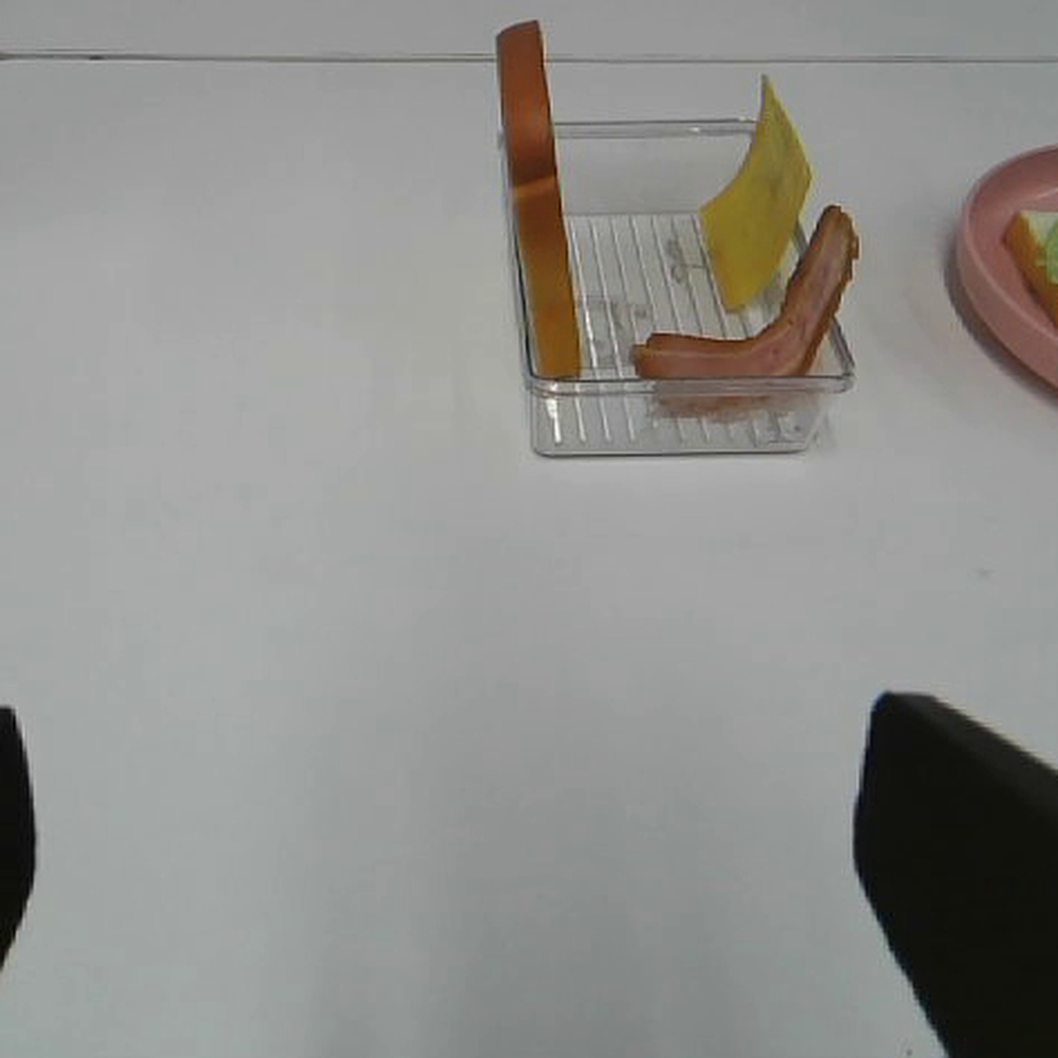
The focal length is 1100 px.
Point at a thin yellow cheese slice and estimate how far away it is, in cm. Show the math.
Location: (748, 222)
Edges: (718, 288), (792, 125)
Span in pixels = sqrt((792 - 718)**2 + (288 - 125)**2) = 179 px
Actual span ~ 8.3 cm
Distance = focal length * actual span / span in pixels = 1100 * 8.3 / 179 = 51.0 cm
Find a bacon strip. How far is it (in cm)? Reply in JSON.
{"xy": [783, 352], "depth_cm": 49.2}
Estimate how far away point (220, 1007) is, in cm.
33.3
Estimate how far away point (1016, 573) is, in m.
0.444
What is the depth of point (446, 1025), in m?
0.329
